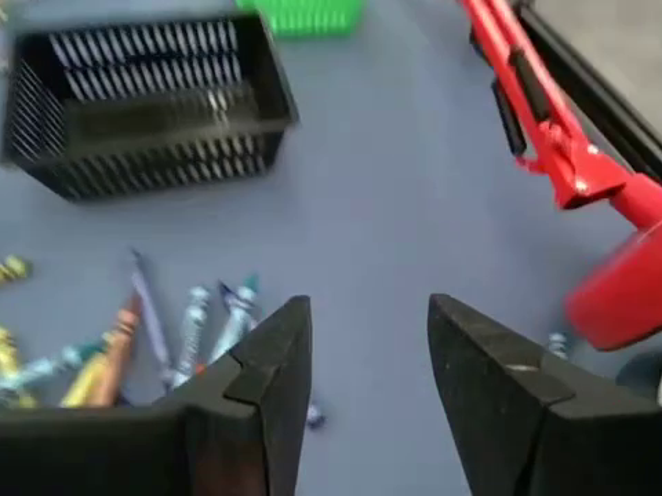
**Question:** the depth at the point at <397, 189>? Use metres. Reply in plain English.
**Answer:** The depth of the point at <397, 189> is 0.298 metres.

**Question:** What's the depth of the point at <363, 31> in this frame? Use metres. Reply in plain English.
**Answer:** The point at <363, 31> sits 0.383 metres from the camera.

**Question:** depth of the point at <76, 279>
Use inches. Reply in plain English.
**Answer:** Seen from the camera, the point at <76, 279> lies at a depth of 9.6 inches.

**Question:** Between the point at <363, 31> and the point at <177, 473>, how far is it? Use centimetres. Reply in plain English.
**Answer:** The 3D distance between the point at <177, 473> and the point at <363, 31> comes to 40.4 centimetres.

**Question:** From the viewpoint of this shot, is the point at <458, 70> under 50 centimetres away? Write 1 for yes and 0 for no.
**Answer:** 1

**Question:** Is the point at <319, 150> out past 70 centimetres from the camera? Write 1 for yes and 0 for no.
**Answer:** 0

